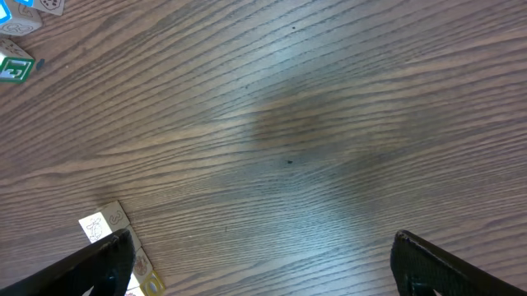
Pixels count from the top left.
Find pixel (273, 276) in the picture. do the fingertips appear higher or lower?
The fingertips are higher in the picture.
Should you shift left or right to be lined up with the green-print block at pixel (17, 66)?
My answer: left.
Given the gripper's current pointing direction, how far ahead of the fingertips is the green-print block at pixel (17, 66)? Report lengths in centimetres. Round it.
19 cm forward.
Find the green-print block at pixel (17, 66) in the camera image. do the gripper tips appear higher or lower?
The gripper tips are lower in the camera image.
